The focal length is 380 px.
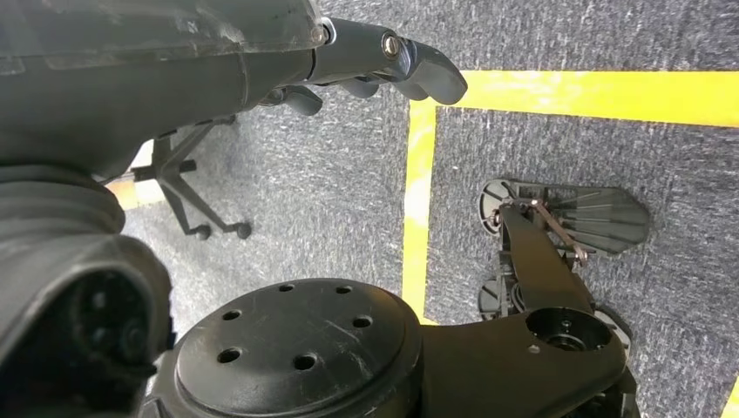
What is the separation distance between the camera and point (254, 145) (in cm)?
106.3

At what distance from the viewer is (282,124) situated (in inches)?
37.51

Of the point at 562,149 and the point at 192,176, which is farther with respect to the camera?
the point at 192,176

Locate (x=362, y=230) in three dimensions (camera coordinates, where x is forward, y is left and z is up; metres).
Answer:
(0.860, 0.018, -0.055)

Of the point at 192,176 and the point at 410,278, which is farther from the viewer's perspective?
the point at 192,176

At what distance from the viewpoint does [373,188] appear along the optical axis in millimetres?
801

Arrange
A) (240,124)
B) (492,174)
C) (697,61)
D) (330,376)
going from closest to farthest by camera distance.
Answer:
(330,376)
(697,61)
(492,174)
(240,124)

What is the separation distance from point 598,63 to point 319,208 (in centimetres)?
65.6

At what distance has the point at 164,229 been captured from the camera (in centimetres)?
171.3

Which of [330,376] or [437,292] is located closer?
[330,376]

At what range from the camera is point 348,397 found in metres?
0.127

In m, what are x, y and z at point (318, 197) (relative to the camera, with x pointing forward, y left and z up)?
(0.933, 0.128, 0.022)

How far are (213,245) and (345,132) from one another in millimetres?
848

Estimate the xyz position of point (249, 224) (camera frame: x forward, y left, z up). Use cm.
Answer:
(118.7, 38.1, -5.8)

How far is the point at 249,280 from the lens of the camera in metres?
1.285

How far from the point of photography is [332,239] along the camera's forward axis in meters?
0.939

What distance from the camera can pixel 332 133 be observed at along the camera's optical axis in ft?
2.769

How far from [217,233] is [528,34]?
1.185 meters

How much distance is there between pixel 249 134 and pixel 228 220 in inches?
14.24

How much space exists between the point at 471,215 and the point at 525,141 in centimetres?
15.7

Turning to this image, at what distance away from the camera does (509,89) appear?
55.7cm

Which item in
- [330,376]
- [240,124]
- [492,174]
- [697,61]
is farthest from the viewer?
[240,124]

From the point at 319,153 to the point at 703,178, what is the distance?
69.1 cm
